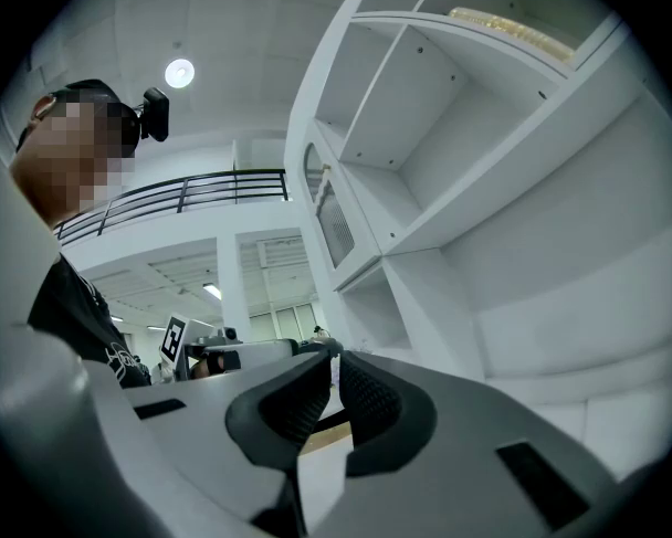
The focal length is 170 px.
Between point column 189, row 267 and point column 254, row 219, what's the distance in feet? 5.8 feet
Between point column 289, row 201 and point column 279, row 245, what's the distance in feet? 2.5 feet
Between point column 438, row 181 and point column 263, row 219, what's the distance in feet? 6.5 feet
